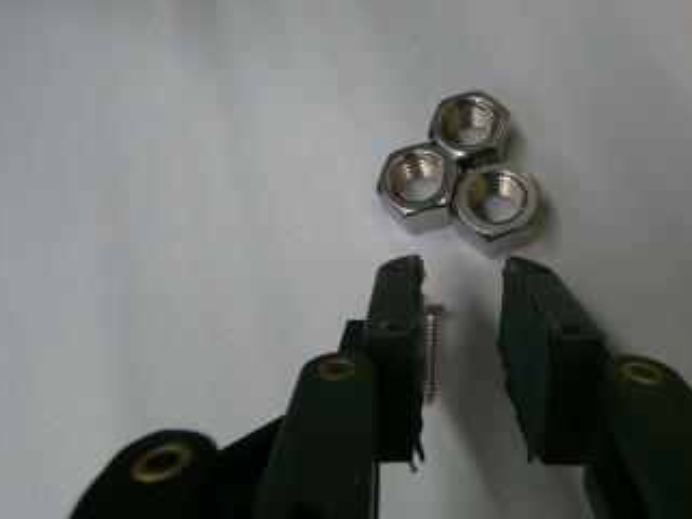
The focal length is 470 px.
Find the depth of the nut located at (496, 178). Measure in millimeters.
That's 119 millimeters.
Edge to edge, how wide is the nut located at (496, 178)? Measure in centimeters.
Just about 2.0 centimeters.
